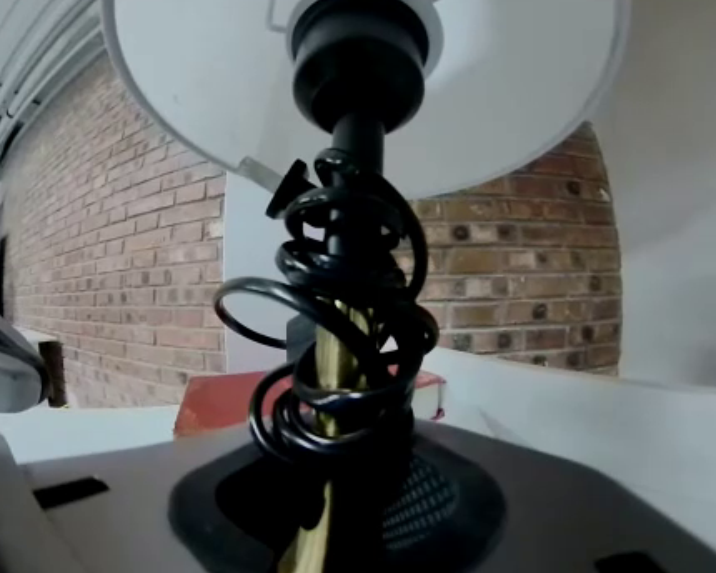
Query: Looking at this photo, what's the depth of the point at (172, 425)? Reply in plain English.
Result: The depth at the point at (172, 425) is 9.0 in.
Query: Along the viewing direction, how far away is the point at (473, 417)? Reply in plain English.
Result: The camera sees the point at (473, 417) at a depth of 9.4 in.
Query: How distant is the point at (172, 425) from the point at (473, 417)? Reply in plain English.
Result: The segment joining the point at (473, 417) and the point at (172, 425) has a length of 13.4 in.
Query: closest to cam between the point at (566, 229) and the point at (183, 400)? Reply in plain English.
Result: Weighing the point at (566, 229) against the point at (183, 400) for camera distance, the nearer is the point at (183, 400).
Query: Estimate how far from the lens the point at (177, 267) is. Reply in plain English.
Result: The point at (177, 267) lies at roughly 24.1 in from the camera.
